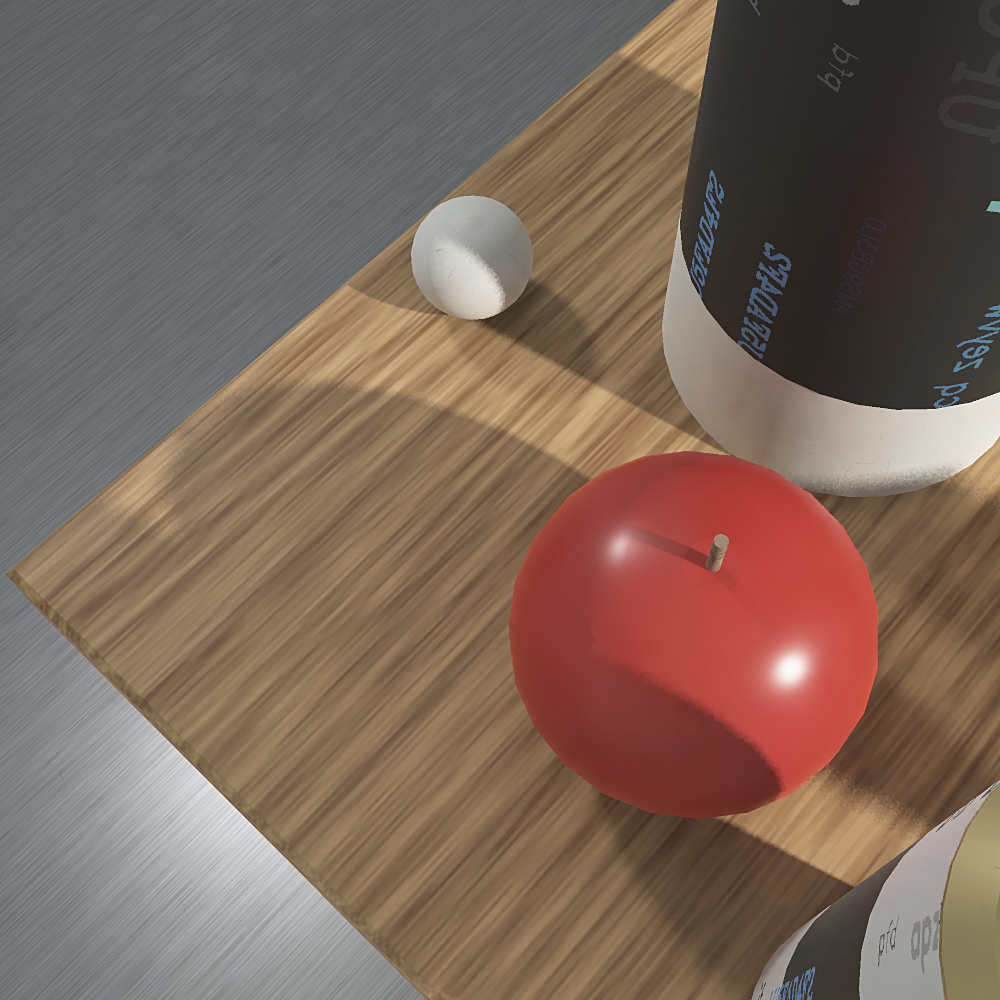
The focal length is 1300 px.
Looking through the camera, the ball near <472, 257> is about 29.7 cm away.
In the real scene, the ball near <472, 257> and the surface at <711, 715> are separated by 12.8 cm, point to point.
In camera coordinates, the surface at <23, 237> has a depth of 149.6 cm.
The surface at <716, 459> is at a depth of 24.1 cm.
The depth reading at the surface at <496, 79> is 159.4 cm.
